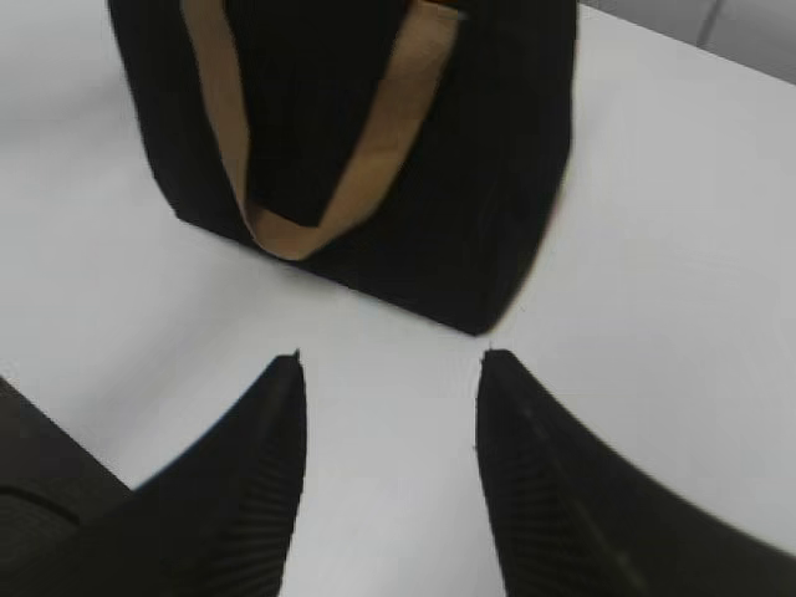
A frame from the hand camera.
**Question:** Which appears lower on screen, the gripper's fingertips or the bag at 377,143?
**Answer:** the gripper's fingertips

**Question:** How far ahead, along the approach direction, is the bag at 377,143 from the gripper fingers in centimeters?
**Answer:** 21.4

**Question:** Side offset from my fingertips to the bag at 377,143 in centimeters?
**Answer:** left: 0.5

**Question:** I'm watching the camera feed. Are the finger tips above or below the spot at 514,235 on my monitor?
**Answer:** below

